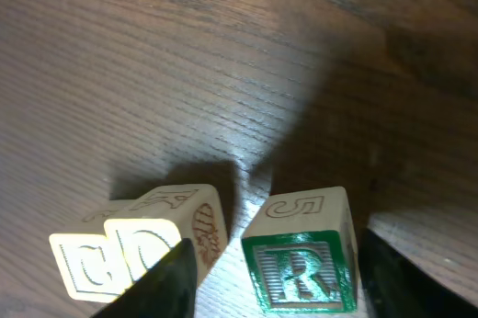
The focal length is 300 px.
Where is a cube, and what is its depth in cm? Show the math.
Pixel: (176, 212)
Endpoints: (118, 247), (224, 226)
Size in the image = sqrt((224 - 118)^2 + (247 - 226)^2) = 108 px
True size ≈ 3.9 cm
Depth = focal length * true size / size in the image = 300 * 3.9 / 108 = 10.8 cm
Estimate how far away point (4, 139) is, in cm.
15.0
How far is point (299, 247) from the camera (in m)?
0.083
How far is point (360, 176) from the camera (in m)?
0.104
